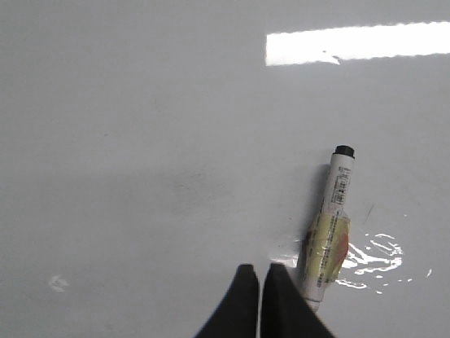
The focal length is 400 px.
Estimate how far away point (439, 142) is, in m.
0.299
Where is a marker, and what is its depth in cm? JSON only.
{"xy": [328, 235], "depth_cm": 26.3}
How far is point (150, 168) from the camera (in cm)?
28.4
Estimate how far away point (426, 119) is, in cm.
29.9
